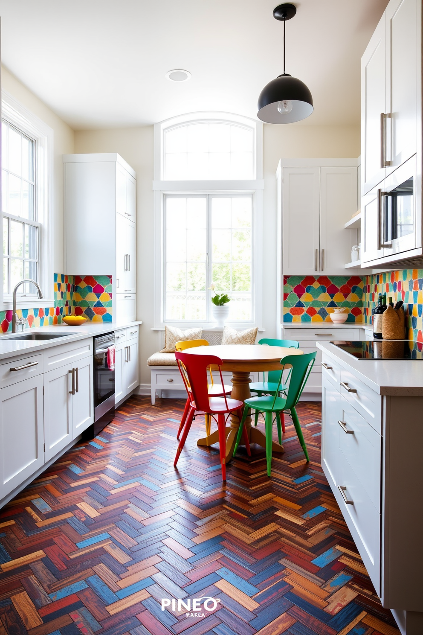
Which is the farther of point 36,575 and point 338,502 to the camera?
point 338,502

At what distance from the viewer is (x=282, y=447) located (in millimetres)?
3104

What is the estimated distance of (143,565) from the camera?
1.80m

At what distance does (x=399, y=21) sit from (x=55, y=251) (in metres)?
3.54

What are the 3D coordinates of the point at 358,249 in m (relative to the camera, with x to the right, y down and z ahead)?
(1.58, -0.73, 4.30)

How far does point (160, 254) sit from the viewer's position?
5012 millimetres

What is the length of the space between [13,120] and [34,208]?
814mm

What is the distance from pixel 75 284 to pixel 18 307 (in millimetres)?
1354

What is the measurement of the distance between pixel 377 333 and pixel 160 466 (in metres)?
1.93

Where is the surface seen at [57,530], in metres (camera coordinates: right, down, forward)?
(-0.80, 1.10, 2.08)

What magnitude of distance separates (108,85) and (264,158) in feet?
6.46

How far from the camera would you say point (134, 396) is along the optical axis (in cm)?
492

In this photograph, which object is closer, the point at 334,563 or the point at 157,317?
the point at 334,563

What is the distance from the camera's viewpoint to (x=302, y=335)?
447 centimetres

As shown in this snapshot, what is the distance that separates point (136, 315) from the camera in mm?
5098

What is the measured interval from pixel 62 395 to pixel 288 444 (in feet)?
5.95

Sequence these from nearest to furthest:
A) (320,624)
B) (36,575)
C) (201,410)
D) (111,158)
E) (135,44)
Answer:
(320,624) < (36,575) < (201,410) < (135,44) < (111,158)

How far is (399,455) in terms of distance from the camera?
4.47ft

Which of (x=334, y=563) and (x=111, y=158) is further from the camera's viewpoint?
(x=111, y=158)

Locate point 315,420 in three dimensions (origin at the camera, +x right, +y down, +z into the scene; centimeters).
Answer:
(101, 100, 390)

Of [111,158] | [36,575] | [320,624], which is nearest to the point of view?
[320,624]

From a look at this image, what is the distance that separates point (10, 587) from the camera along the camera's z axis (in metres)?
1.67

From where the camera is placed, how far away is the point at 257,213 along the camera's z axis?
4.91 metres
